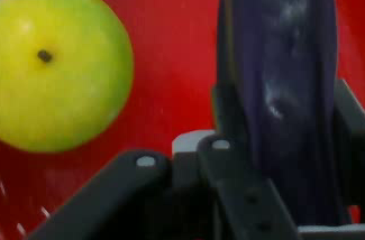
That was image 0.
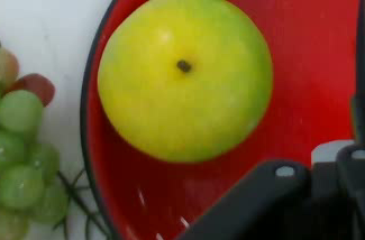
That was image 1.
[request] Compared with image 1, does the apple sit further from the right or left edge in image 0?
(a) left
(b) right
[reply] (b) right
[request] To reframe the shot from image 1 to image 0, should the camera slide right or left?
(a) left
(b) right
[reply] (b) right
